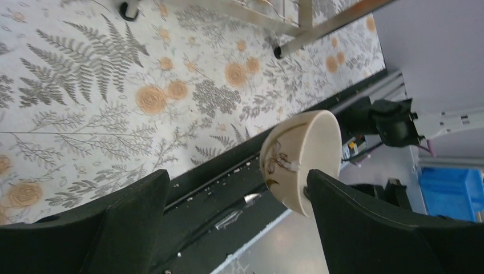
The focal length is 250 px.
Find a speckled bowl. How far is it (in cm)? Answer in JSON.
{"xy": [301, 145], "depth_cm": 22.2}
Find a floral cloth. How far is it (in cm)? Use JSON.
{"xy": [133, 97], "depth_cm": 32.4}
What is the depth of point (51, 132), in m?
0.276
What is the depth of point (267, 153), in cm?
25.5
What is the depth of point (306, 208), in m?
0.249
